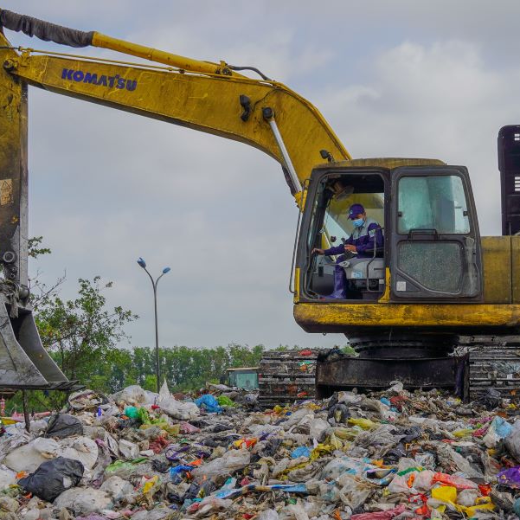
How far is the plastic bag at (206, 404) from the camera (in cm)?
1170.3
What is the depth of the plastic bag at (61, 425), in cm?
910.9
